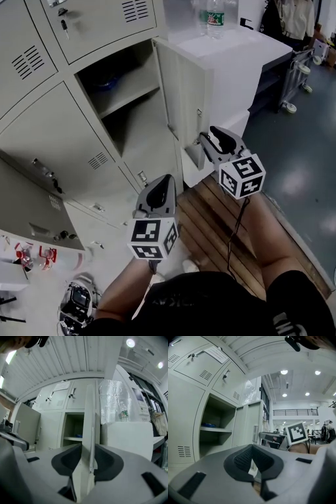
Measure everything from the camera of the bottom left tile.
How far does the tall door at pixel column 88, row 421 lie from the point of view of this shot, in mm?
It's about 114 millimeters away.
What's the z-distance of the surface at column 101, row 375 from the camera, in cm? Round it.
Somewhere near 106 centimeters.
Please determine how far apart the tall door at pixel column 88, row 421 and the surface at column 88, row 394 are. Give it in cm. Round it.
roughly 8 centimeters
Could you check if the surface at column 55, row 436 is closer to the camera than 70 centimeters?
yes
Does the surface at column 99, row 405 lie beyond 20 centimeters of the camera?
yes
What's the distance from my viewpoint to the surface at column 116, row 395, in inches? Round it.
Around 18 inches.
